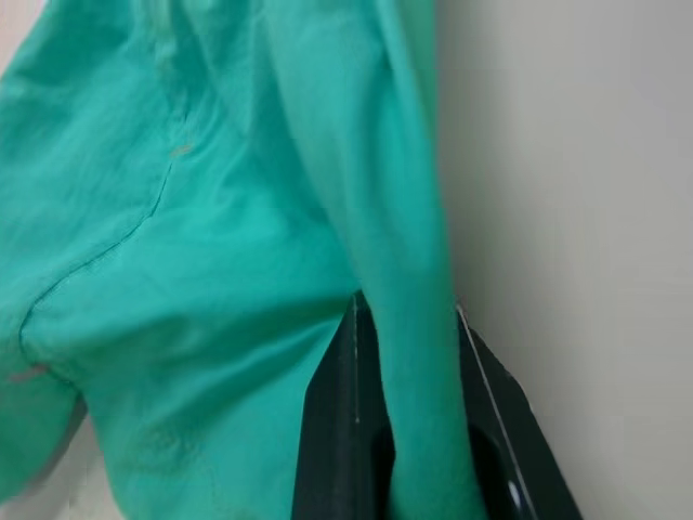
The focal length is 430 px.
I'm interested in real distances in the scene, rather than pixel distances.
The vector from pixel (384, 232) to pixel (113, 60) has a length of 17.0 cm.
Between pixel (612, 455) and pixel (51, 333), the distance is 15.5 cm.
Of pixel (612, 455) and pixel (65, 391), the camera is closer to pixel (612, 455).
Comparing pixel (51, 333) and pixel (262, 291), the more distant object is pixel (51, 333).
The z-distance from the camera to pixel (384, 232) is 6.4 cm.
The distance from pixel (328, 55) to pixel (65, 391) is 14.5 cm.
